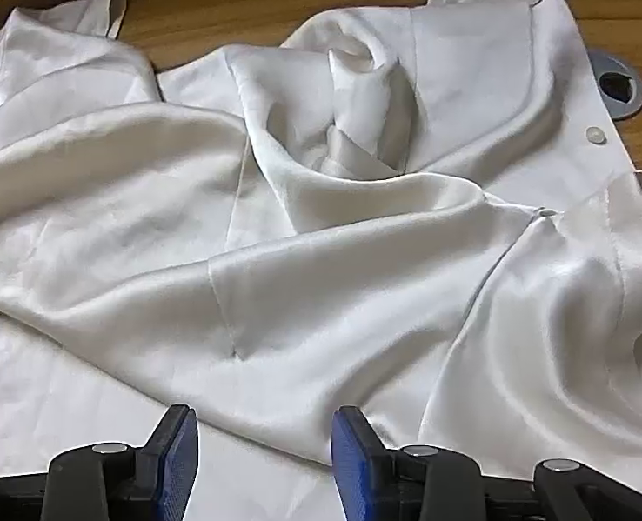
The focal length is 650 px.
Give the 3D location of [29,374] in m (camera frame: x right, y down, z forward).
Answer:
(-0.125, 0.049, 0.255)

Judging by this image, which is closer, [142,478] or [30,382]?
[142,478]

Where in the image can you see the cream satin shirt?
(248, 239)

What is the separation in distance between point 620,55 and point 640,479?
0.240m

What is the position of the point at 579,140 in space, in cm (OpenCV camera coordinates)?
(12.7, -5.9, 29.3)

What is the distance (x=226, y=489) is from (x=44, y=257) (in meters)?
0.137

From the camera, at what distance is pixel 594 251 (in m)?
0.224

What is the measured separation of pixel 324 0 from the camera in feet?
1.226

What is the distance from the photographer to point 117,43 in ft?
1.169

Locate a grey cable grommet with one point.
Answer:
(619, 91)

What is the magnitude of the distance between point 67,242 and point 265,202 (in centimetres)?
9.4

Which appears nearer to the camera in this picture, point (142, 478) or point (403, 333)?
point (142, 478)

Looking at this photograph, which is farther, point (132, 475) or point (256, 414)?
point (256, 414)

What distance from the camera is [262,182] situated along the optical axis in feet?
0.934

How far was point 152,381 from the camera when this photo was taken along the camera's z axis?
24.1 centimetres

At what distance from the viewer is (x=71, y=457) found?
88 millimetres

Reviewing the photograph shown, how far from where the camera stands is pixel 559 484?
8.3 cm

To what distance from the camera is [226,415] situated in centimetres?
23.0

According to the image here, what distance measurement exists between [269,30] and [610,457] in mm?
291
